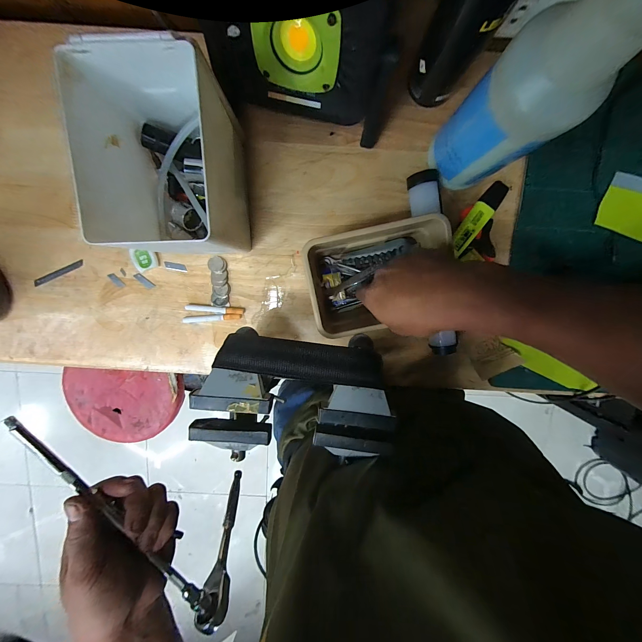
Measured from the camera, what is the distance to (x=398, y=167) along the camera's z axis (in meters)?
0.360

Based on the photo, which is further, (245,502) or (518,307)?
(245,502)

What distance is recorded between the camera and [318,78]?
11.32 inches

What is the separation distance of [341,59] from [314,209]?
15.4 cm

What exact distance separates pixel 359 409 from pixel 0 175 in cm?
56.9

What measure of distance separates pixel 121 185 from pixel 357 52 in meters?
0.264

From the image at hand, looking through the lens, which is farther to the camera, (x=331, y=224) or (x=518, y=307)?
(x=331, y=224)

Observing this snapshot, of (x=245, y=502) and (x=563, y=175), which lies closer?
(x=563, y=175)

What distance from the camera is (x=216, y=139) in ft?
0.844

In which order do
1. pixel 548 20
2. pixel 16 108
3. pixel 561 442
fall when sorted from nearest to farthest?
pixel 548 20, pixel 16 108, pixel 561 442

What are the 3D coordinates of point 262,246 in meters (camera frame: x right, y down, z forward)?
(-0.083, -0.106, 0.386)

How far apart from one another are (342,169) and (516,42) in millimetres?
204

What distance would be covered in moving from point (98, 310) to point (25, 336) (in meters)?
0.121

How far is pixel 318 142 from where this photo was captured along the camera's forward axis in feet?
1.198

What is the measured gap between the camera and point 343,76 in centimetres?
28.0

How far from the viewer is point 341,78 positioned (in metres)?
0.283

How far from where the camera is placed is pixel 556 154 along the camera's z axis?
0.359 metres

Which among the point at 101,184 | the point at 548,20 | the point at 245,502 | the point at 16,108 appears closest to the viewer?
the point at 548,20

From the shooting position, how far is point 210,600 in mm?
289

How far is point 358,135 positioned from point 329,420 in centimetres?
36.2

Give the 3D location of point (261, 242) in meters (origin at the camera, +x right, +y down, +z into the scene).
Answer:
(-0.084, -0.111, 0.385)

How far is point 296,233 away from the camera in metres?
0.387

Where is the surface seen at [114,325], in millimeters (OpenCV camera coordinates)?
(-308, 6, 406)
